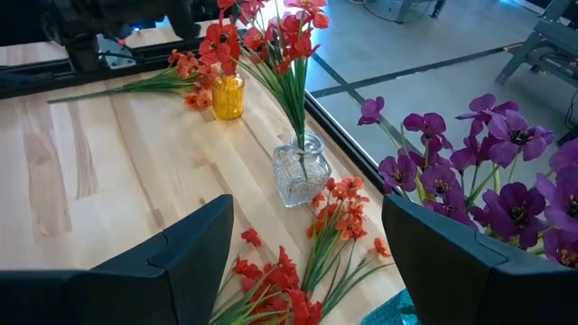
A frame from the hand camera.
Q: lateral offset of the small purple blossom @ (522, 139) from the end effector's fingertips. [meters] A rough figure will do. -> 0.12 m right
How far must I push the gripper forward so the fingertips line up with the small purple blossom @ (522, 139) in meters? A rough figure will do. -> 0.06 m
